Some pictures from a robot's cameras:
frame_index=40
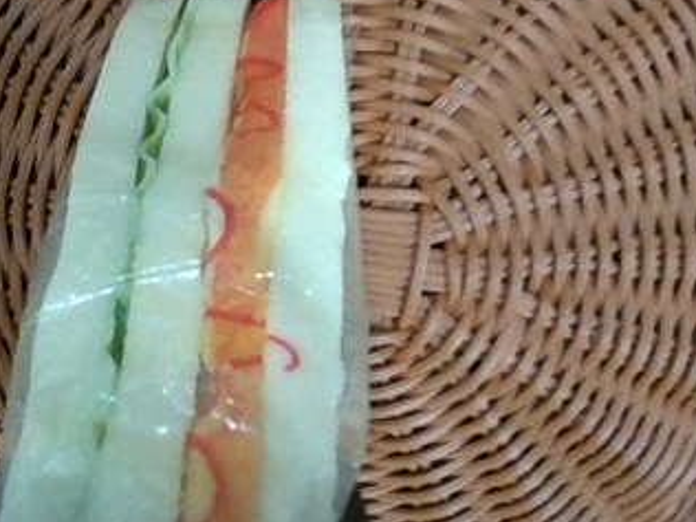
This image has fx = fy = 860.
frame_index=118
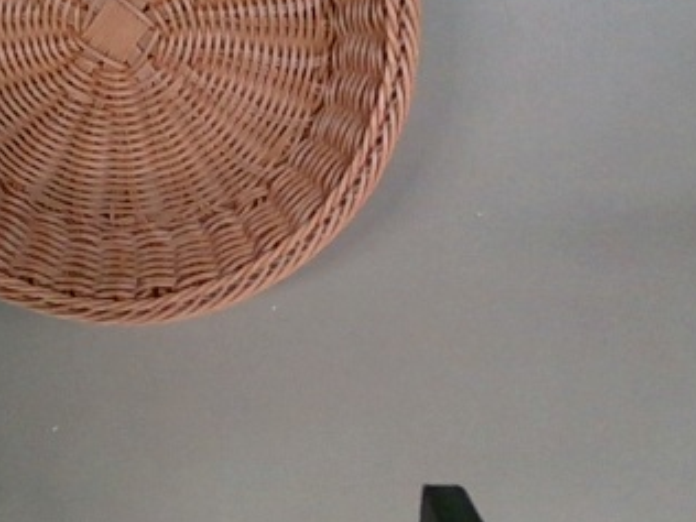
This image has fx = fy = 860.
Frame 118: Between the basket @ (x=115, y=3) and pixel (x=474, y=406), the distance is 316 mm.
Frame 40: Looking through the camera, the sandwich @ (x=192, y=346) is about 130 mm away.
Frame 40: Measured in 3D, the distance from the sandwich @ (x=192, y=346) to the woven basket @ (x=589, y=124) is 114 mm.
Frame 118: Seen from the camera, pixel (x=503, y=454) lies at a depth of 553 mm.
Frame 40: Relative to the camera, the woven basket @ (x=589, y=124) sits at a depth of 200 mm.
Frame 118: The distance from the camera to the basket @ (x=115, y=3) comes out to 416 mm.
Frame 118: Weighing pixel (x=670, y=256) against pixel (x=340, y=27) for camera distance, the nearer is pixel (x=340, y=27).
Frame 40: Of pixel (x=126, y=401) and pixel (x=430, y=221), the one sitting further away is pixel (x=430, y=221).
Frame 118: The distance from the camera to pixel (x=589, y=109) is 476 mm.
